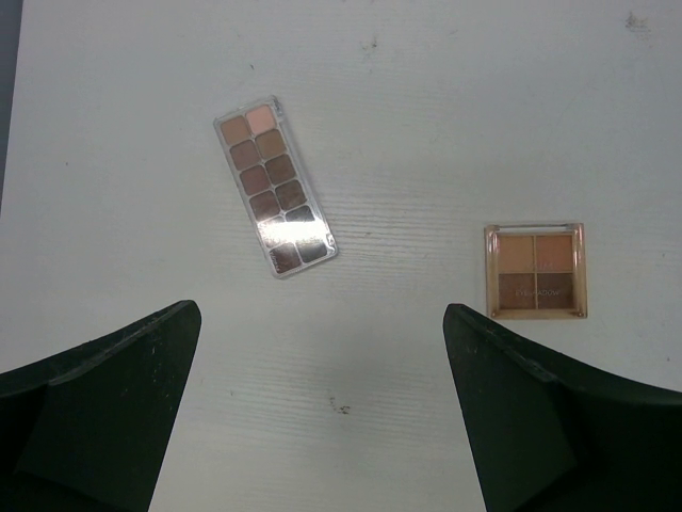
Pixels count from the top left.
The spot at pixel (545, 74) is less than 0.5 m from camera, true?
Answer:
yes
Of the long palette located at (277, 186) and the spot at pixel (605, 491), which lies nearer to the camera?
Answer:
spot at pixel (605, 491)
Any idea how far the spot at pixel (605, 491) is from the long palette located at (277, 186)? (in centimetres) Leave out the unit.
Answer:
28
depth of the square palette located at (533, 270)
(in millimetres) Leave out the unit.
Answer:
292
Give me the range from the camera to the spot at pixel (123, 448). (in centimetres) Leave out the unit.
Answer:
10
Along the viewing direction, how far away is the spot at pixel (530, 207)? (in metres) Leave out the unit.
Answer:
0.30
